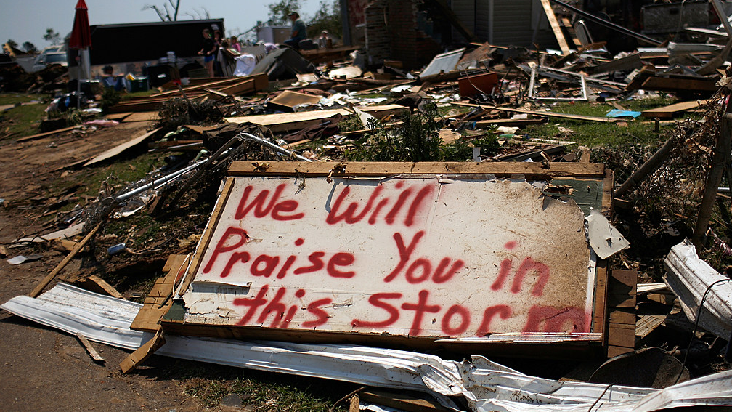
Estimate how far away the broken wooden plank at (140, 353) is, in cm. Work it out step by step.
Edges: (121, 371), (163, 335)
Actual span: about 38.0 cm
Apparent span = sqrt((163 - 121)^2 + (371 - 335)^2) = 55 px
Focal length: about 520 px
Distance from the camera = focal length * actual span / apparent span = 520 * 38.0 / 55 = 359.3 cm
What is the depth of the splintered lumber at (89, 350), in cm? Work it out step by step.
Edges: (76, 333), (102, 363)
Actual span: about 30.0 cm
Apparent span = sqrt((102 - 76)^2 + (363 - 333)^2) = 40 px
Distance from the camera = focal length * actual span / apparent span = 520 * 30.0 / 40 = 390.0 cm
